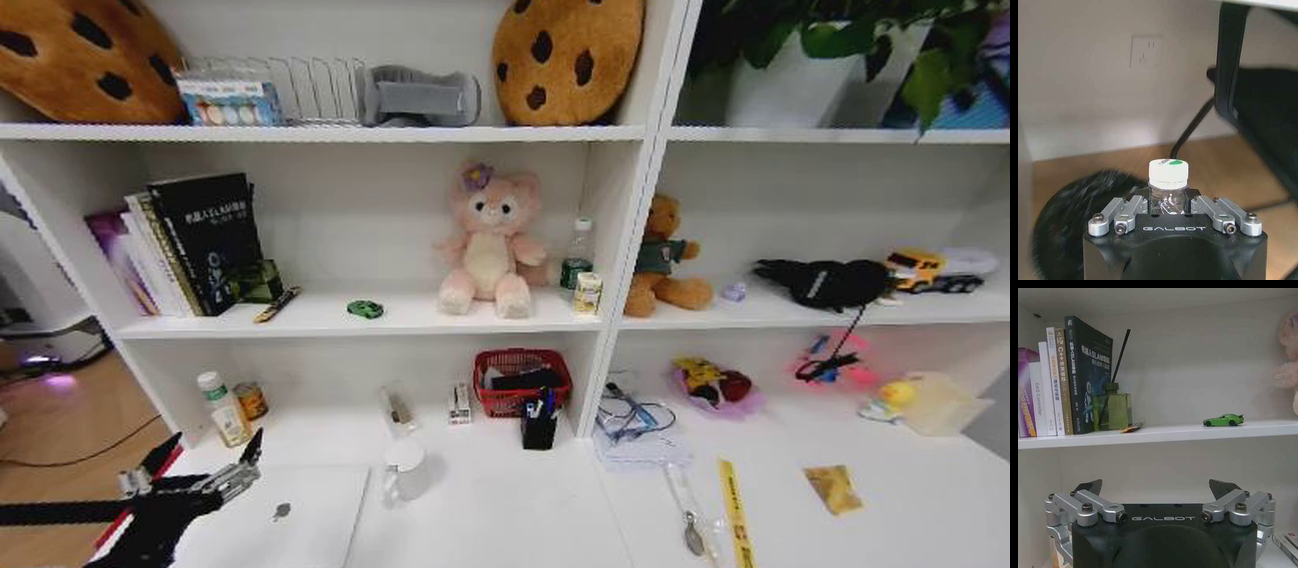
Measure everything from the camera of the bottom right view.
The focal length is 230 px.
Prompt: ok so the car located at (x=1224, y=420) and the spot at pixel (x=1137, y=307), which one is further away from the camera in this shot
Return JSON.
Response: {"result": "spot at pixel (x=1137, y=307)"}

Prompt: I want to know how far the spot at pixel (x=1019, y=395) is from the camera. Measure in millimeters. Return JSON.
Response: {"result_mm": 511}

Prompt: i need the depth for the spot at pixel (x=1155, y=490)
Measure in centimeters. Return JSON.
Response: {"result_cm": 70.2}

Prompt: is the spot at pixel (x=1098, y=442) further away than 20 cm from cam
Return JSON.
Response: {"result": true}

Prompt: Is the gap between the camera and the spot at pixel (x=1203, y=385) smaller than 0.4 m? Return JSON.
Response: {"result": false}

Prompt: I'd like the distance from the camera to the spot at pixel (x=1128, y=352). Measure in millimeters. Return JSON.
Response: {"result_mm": 668}

